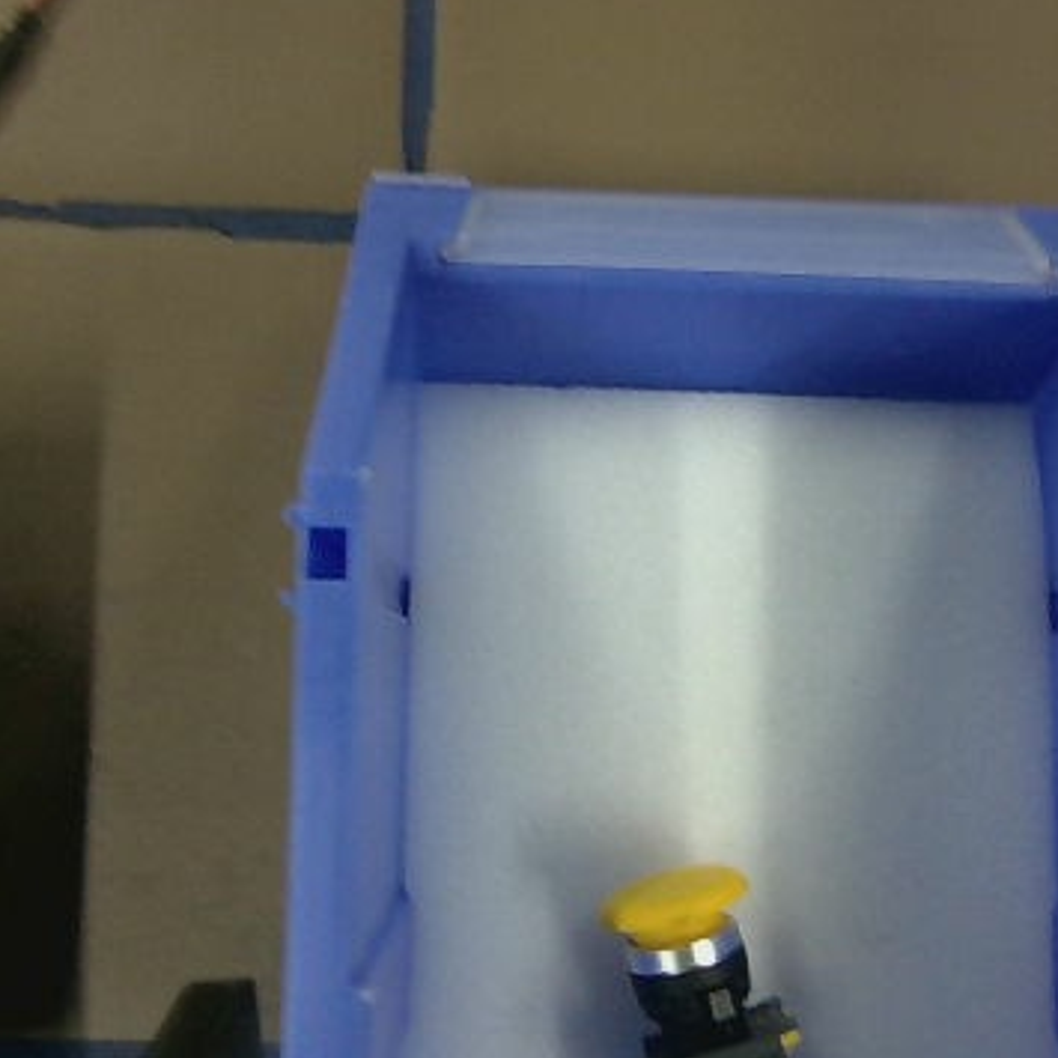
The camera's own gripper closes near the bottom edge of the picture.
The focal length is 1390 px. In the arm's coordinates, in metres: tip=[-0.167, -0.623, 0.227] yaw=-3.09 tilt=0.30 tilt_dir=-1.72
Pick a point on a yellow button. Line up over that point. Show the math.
Yellow button: at (669, 910)
Going straight down, the gripper lands at: (575, 876)
Gap right in the picture ≈ 0.021 m
Gap up in the picture ≈ -0.006 m
Picture right, in the arm's axes = (cos(yaw), sin(yaw)) = (cos(-3.09), sin(-3.09)) = (-0.999, -0.052)
Picture up, in the arm's axes = (-sin(yaw), cos(yaw)) = (0.052, -0.999)
Move = gap right · picture right + gap up · picture up = 0.021 · (-0.999, -0.052) + (-0.006) · (0.052, -0.999) = (-0.021, 0.005) m
Target = tip + move = (-0.167, -0.623) + (-0.021, 0.005) = (-0.188, -0.618) m
Distance to move = √((-0.021)² + 0.005²) = 0.022 m
Already lined up (within 0.02 m)? 0.022 ≥ 0.02, so no
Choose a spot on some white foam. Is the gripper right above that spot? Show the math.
White foam: at (728, 627)
Going straight down, the gripper lands at: (575, 876)
Gap right in the picture ≈ 0.043 m
Gap up in the picture ≈ 0.065 m
Picture right, in the arm's axes = (cos(yaw), sin(yaw)) = (cos(-3.09), sin(-3.09)) = (-0.999, -0.052)
Picture up, in the arm's axes = (-sin(yaw), cos(yaw)) = (0.052, -0.999)
Move = gap right · picture right + gap up · picture up = 0.043 · (-0.999, -0.052) + 0.065 · (0.052, -0.999) = (-0.040, -0.067) m
Target = tip + move = (-0.167, -0.623) + (-0.040, -0.067) = (-0.207, -0.690) m
Distance to move = √((-0.040)² + (-0.067)²) = 0.078 m
Lined up (within 0.02 m)? 0.078 ≥ 0.02, so no
